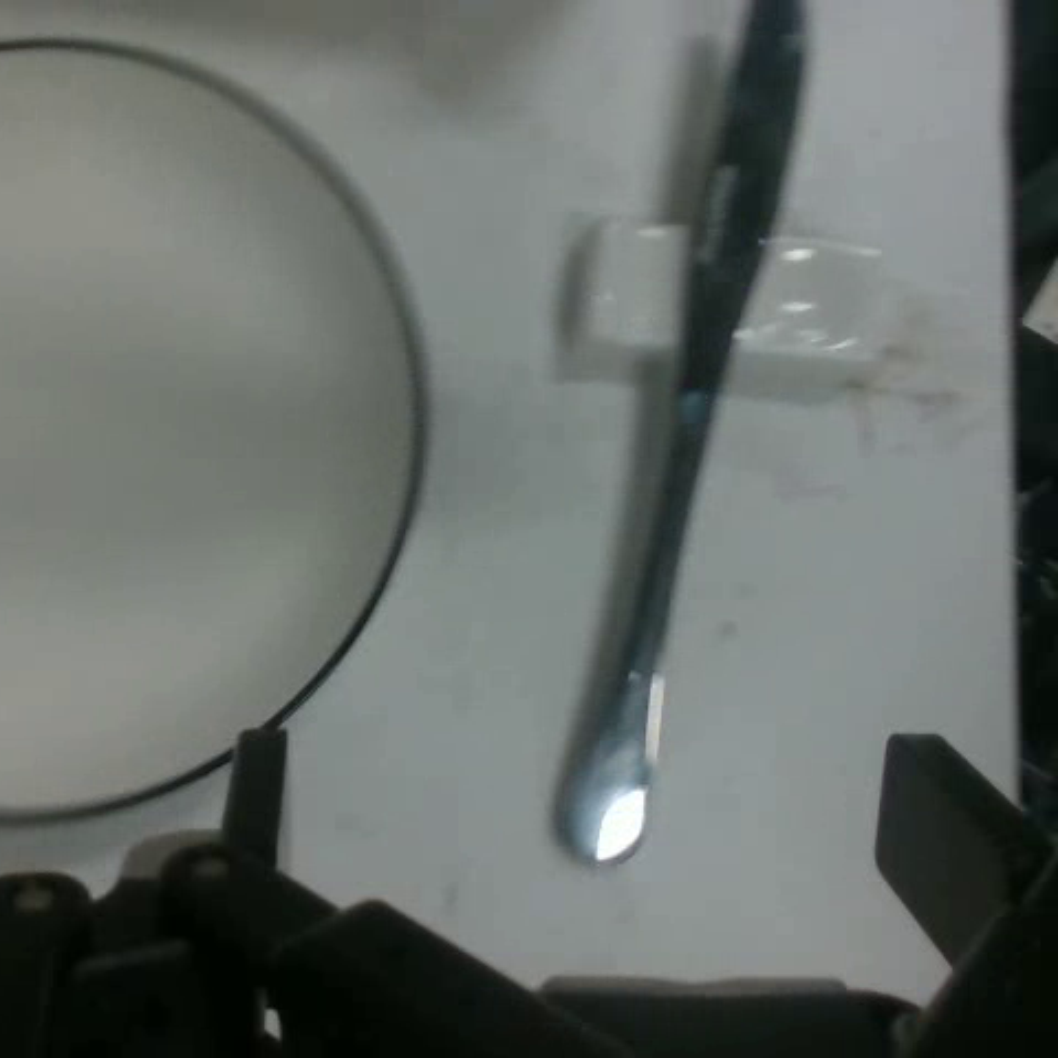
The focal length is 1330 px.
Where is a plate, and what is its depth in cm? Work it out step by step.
Position in the image: (36, 391)
Edges: (36, 45), (36, 814)
Size in pixels = 814 − 45 = 769 px
Physical size ≈ 18.9 cm
Distance = focal length × physical size / size in pixels = 1330 × 18.9 / 769 = 32.7 cm
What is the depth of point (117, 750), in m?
0.320
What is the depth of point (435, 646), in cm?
33.2
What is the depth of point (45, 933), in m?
0.114
